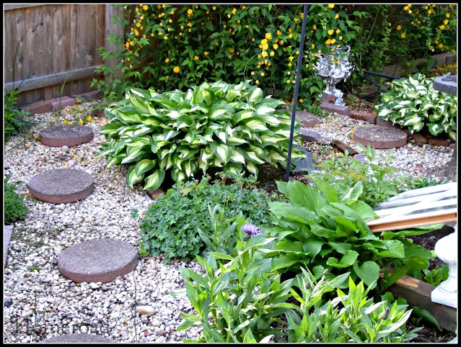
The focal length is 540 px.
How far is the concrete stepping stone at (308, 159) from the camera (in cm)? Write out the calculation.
Opposite edges: (299, 145), (299, 173)
True size ≈ 23.1 cm
Apparent size = 173 − 145 = 28 px
Distance = focal length × true size ÷ apparent size = 540 × 23.1 ÷ 28 = 445.5 cm
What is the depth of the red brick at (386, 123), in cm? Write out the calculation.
Opposite edges: (376, 120), (396, 126)
True size ≈ 22.4 cm
Apparent size = √((396 − 376)² + (126 − 120)²) = 21 px
Distance = focal length × true size ÷ apparent size = 540 × 22.4 ÷ 21 = 576.0 cm
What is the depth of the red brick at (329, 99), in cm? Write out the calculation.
Opposite edges: (320, 98), (336, 98)
True size ≈ 17.4 cm
Apparent size = 336 − 320 = 16 px
Distance = focal length × true size ÷ apparent size = 540 × 17.4 ÷ 16 = 587.2 cm
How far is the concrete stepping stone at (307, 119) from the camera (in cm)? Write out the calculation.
Opposite edges: (295, 114), (318, 122)
True size ≈ 25.1 cm
Apparent size = √((318 − 295)² + (122 − 114)²) = 24 px
Distance = focal length × true size ÷ apparent size = 540 × 25.1 ÷ 24 = 564.8 cm
